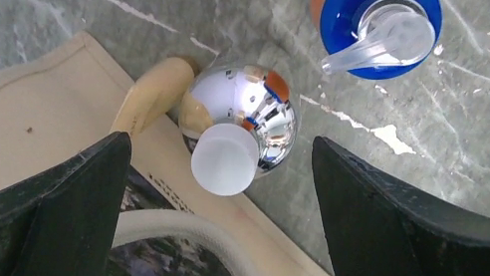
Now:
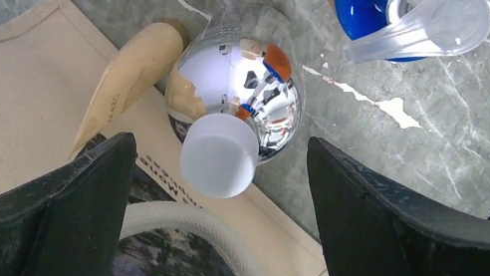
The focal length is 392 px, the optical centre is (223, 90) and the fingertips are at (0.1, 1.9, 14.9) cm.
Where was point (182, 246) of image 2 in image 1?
[192, 257]
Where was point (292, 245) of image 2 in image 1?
[297, 270]
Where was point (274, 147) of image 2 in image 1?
[273, 161]
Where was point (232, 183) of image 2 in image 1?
[235, 180]
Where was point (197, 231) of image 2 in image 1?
[205, 242]
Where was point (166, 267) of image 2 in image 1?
[177, 274]
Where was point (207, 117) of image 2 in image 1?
[215, 126]
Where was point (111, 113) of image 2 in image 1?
[131, 130]
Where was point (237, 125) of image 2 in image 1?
[241, 132]
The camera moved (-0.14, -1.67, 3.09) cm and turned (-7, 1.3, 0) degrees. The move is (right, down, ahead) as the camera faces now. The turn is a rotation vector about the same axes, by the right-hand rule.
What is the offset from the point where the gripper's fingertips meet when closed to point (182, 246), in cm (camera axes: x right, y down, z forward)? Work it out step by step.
Same point in image 1: (192, 257)
Lens distortion: small
Without the rotation = (192, 257) rotated by (7, -1.3, 0) degrees = (185, 203)
Disparity in y = 203 − 246 = -43 px
Pixels from centre = 203 − 90 = 113 px
Depth = (focal length × move down − pixels from centre × move ahead) ÷ disparity = (392 × (-1.67) − 113 × 3.09) ÷ (-43) = (-654.64 − 349.17) ÷ (-43) = -1003.81 ÷ (-43) = 23.3 cm
Right of the camera = (x − centre x) × depth ÷ focal length = (182 − 223) × 23.3 ÷ 392 = -2.4 cm
Down from the camera = (y − centre y) × depth ÷ focal length = (246 − 90) × 23.3 ÷ 392 = 9.3 cm
From the fingertips = (right, down, depth) − fingertips = (-2.4, 9.3, 23.3) − (0.1, 1.9, 14.9) = (-2.5, 7.4, 8.4) cm
Between the fingers? no
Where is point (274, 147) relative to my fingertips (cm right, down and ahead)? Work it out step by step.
Same point in image 1: (273, 161)
Lens distortion: small
Without the rotation = (273, 161) rotated by (7, -1.3, 0) degrees = (263, 112)
Disparity in y = 112 − 147 = -35 px
Pixels from centre = 112 − 90 = 22 px
Depth = (focal length × move down − pixels from centre × move ahead) ÷ disparity = (392 × (-1.67) − 22 × 3.09) ÷ (-35) = (-654.64 − 67.98) ÷ (-35) = -722.62 ÷ (-35) = 20.6 cm
Right of the camera = (x − centre x) × depth ÷ focal length = (274 − 223) × 20.6 ÷ 392 = 2.7 cm
Down from the camera = (y − centre y) × depth ÷ focal length = (147 − 90) × 20.6 ÷ 392 = 3.0 cm
From the fingertips = (right, down, depth) − fingertips = (2.7, 3.0, 20.6) − (0.1, 1.9, 14.9) = (2.6, 1.1, 5.7) cm
Between the fingers? no
